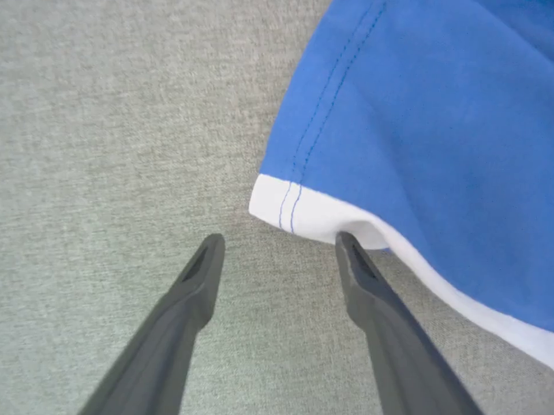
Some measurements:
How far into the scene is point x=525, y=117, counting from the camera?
around 10.3 cm
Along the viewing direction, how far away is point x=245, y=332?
around 12.1 cm
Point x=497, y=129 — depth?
around 10.5 cm
